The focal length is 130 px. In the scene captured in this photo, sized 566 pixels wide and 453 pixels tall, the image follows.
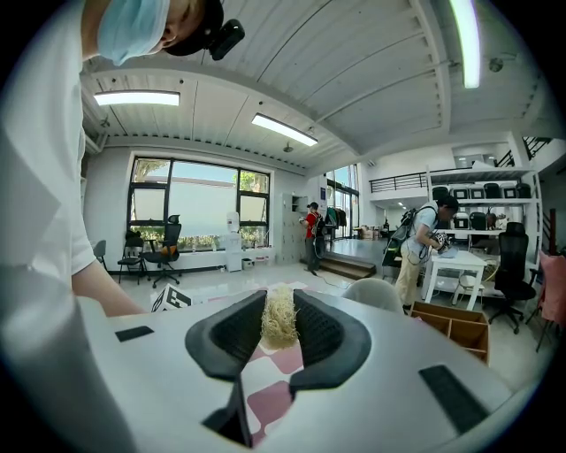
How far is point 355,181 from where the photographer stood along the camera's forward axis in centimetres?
541.4

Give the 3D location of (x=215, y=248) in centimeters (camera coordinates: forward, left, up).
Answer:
(298.0, 158.5, -55.1)

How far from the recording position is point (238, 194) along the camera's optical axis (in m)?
3.444

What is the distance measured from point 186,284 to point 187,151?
2.794m

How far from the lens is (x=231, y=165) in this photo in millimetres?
3242

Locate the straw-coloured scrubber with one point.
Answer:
[279, 318]

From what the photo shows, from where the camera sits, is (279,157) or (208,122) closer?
(208,122)

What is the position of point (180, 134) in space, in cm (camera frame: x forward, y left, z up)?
(205.4, 209.3, 189.9)

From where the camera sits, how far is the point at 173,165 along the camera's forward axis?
2.483 metres

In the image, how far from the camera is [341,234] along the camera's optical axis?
17.988 feet

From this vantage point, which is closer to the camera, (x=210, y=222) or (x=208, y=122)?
(x=208, y=122)

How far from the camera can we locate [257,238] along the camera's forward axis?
12.605ft

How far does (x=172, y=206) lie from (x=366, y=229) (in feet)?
22.035

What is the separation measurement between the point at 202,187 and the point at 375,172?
6459mm

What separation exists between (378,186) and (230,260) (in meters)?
6.152

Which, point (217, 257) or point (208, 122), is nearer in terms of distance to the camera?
point (208, 122)

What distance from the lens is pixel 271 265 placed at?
326.4 cm

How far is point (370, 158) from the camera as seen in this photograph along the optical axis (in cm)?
266.7
